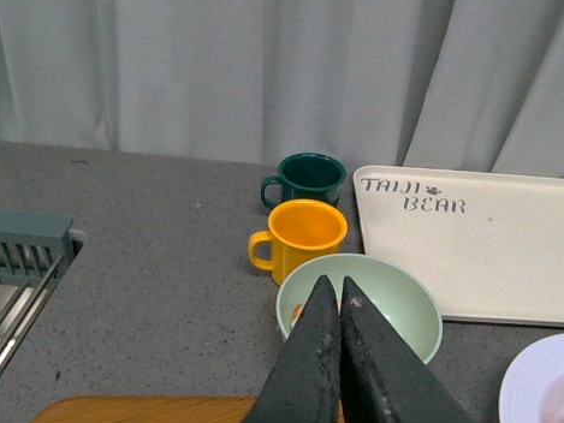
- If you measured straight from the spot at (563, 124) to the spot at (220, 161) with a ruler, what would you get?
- It's about 45.9 cm.
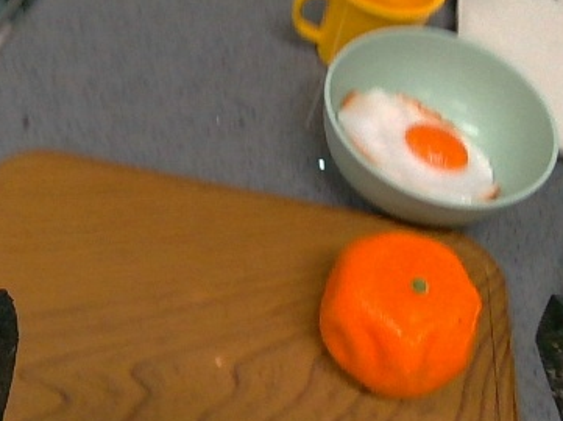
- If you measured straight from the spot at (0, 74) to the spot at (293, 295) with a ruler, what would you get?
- It's about 24.7 cm.
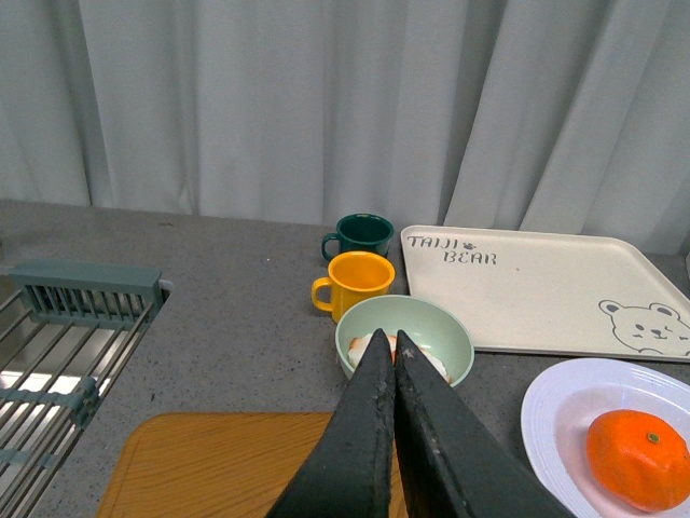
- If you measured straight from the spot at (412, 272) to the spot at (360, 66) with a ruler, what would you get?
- It's about 29.2 cm.
